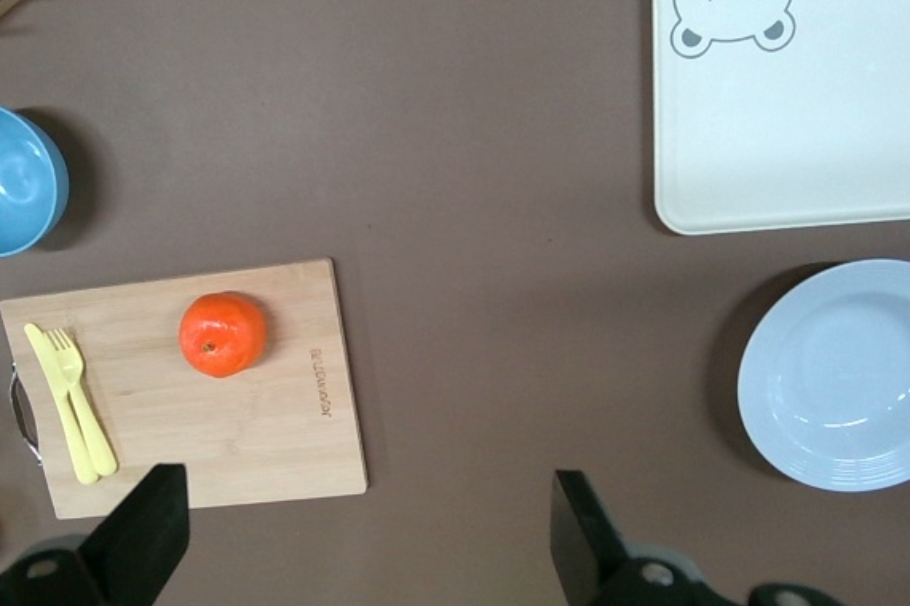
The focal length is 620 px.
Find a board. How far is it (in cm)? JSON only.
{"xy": [278, 407], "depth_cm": 60.3}
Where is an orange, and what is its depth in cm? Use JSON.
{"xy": [222, 334], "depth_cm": 53.3}
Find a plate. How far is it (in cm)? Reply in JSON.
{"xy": [838, 373], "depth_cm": 57.4}
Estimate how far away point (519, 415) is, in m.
0.60
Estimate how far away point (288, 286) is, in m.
0.58
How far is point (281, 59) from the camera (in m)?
0.55
